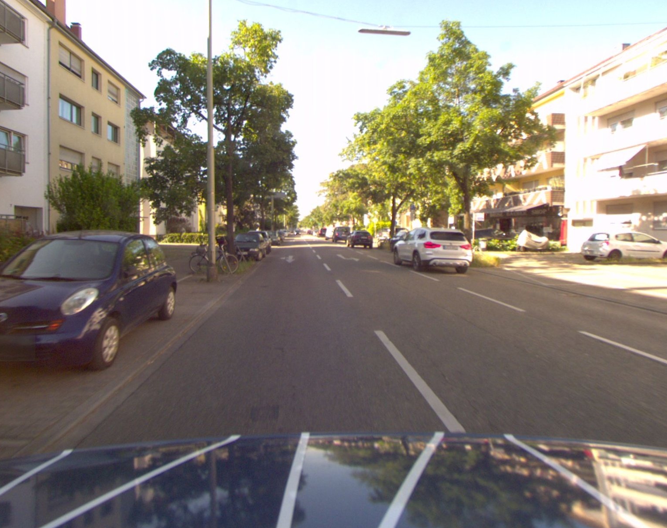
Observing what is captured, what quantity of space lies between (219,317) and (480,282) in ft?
31.0

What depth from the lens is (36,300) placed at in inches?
162

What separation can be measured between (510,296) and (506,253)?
63.5 feet

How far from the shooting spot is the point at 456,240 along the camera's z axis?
13.9 meters

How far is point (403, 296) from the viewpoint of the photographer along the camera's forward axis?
391 inches

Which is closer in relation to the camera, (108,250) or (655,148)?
(108,250)

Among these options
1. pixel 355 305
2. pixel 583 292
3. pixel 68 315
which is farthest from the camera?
pixel 583 292

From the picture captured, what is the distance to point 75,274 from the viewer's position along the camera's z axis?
555cm

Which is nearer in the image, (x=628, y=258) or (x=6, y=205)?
(x=6, y=205)

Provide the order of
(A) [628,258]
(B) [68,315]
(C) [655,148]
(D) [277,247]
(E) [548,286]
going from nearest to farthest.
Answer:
1. (B) [68,315]
2. (E) [548,286]
3. (A) [628,258]
4. (C) [655,148]
5. (D) [277,247]

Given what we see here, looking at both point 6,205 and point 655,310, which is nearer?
point 655,310

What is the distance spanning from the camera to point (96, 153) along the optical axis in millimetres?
23334

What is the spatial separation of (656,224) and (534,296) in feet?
55.4

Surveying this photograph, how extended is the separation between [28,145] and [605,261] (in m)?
27.7

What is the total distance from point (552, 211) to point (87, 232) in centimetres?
3077

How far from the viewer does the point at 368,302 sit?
365 inches

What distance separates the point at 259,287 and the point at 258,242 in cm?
917

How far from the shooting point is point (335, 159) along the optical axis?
3375 cm

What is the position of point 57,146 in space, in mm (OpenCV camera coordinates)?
(-14618, -6147, 19395)

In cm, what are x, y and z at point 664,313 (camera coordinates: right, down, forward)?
(712, 103, 929)

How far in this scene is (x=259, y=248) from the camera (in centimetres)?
1925

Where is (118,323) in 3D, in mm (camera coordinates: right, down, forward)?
(-2545, 692, 4518)

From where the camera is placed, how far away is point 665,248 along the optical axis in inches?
773
